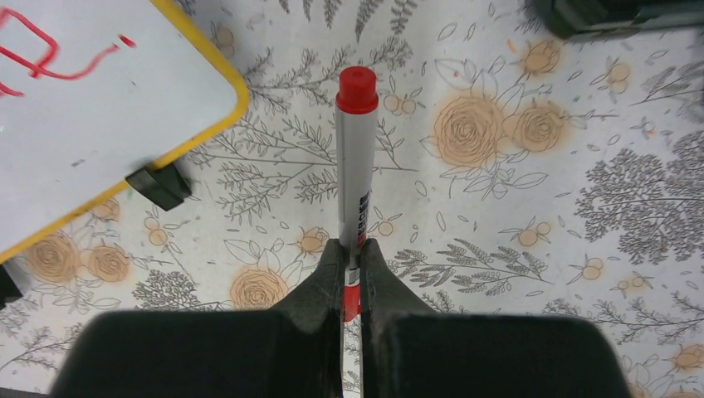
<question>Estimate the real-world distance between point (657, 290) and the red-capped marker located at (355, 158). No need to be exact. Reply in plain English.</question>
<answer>Just about 242 mm.</answer>
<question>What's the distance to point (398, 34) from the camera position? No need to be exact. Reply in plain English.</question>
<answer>Maybe 203 mm.</answer>
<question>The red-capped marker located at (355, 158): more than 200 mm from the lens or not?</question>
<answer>nope</answer>
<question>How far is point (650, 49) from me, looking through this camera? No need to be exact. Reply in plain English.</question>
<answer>That's 197 mm.</answer>
